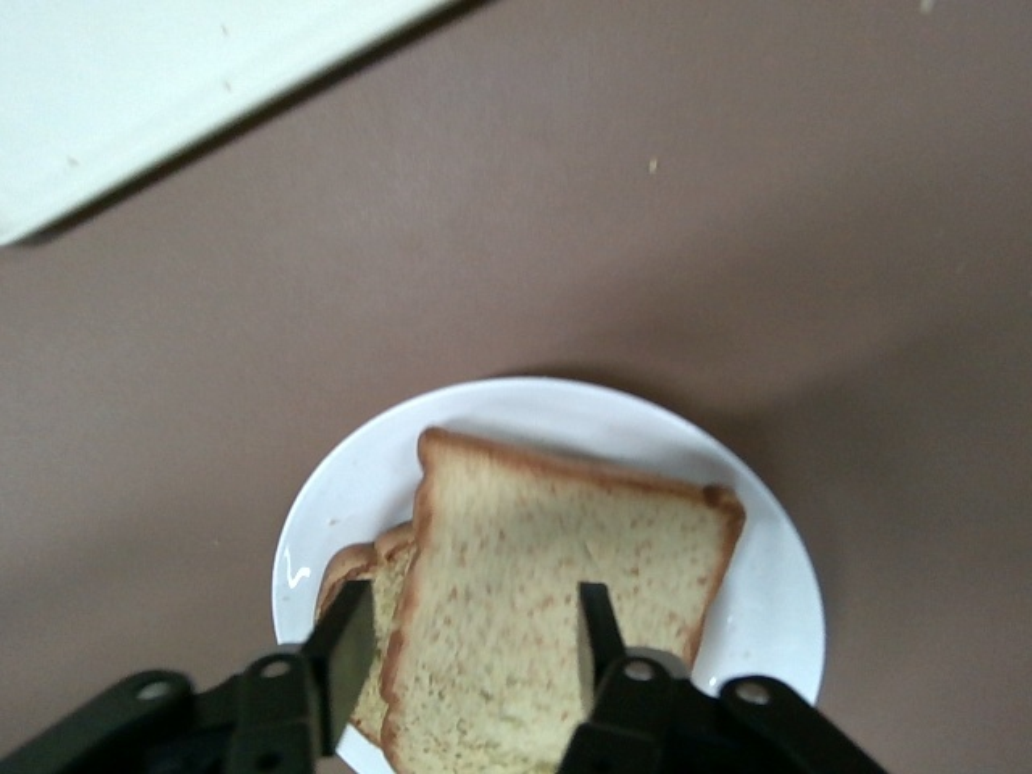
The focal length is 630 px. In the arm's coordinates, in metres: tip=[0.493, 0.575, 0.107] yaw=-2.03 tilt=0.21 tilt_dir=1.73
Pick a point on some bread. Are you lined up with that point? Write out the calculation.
Bread: at (518, 524)
Going straight down, the gripper lands at: (516, 518)
Offset right in the picture ≈ 0.001 m
Offset up in the picture ≈ -0.002 m
Picture right, in the arm's axes = (cos(yaw), sin(yaw)) = (cos(-2.03), sin(-2.03)) = (-0.443, -0.896)
Picture up, in the arm's axes = (-sin(yaw), cos(yaw)) = (0.896, -0.443)
Move = offset right × picture right + offset up × picture up = 0.001 × (-0.443, -0.896) + (-0.002) × (0.896, -0.443) = (-0.002, 0.000) m
New position = tip + move = (0.493, 0.575) + (-0.002, 0.000) = (0.491, 0.575) m
Distance to move = √((-0.002)² + 0.000²) = 0.002 m
Lined up (within 0.02 m)? 0.002 < 0.02, so yes
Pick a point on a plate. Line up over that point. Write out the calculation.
Plate: at (765, 621)
Going straight down, the gripper lands at: (516, 518)
Offset right in the picture ≈ 0.093 m
Offset up in the picture ≈ -0.049 m
Picture right, in the arm's axes = (cos(yaw), sin(yaw)) = (cos(-2.03), sin(-2.03)) = (-0.443, -0.896)
Picture up, in the arm's axes = (-sin(yaw), cos(yaw)) = (0.896, -0.443)
Move = offset right × picture right + offset up × picture up = 0.093 × (-0.443, -0.896) + (-0.049) × (0.896, -0.443) = (-0.085, -0.062) m
New position = tip + move = (0.493, 0.575) + (-0.085, -0.062) = (0.408, 0.513) m
Distance to move = √((-0.085)² + (-0.062)²) = 0.105 m
Lined up already (within 0.02 m)? 0.105 ≥ 0.02, so no
